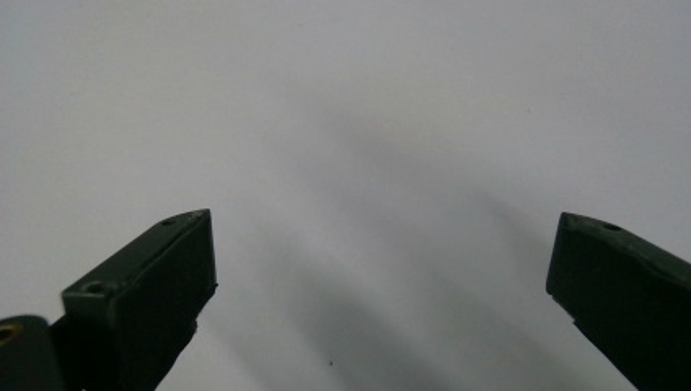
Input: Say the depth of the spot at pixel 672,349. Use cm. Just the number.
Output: 6.1
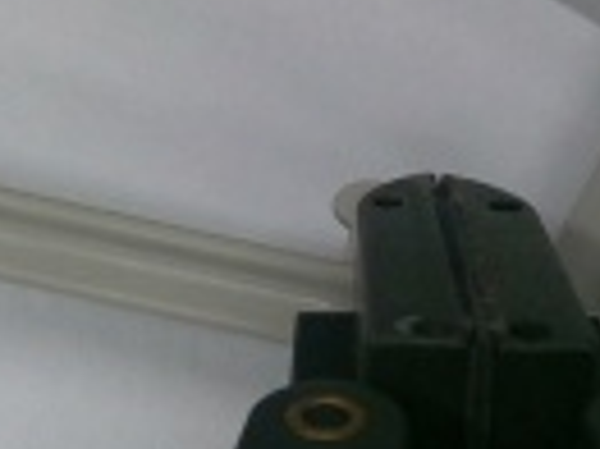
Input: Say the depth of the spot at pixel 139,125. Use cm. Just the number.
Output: 13.5
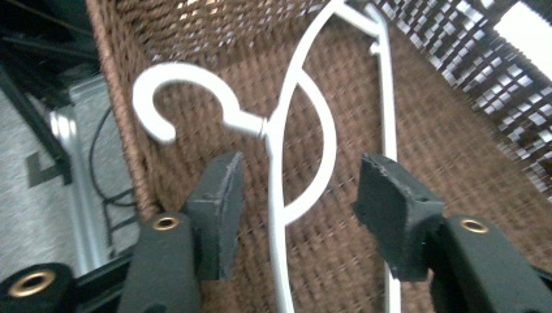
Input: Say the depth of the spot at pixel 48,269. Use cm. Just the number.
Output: 5.6
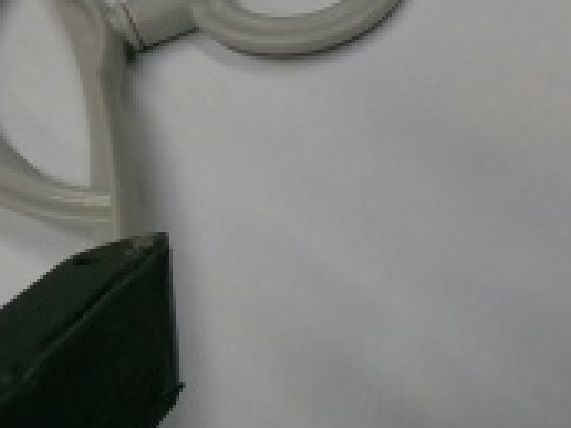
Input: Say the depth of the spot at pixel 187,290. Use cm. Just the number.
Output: 16.6
